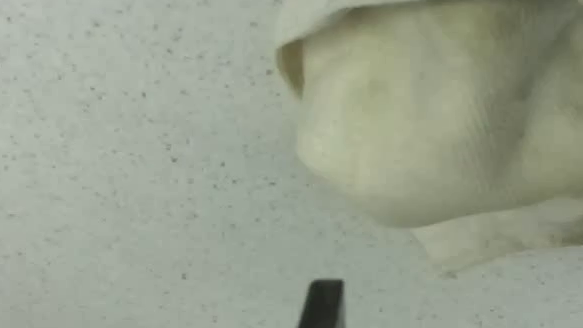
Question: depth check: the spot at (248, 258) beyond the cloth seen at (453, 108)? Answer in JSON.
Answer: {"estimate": true}

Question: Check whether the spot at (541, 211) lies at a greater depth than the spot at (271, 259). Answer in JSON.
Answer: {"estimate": false}

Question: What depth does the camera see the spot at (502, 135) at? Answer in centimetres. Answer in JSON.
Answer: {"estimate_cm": 22.3}

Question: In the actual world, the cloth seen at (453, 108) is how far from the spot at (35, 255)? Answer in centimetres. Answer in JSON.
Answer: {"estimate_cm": 24.6}

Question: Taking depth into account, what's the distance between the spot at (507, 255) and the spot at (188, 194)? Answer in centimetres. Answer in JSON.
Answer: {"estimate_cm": 15.2}

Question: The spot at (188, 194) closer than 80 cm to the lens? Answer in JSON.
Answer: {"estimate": true}

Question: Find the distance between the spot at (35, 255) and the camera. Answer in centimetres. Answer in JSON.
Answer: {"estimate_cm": 38.0}

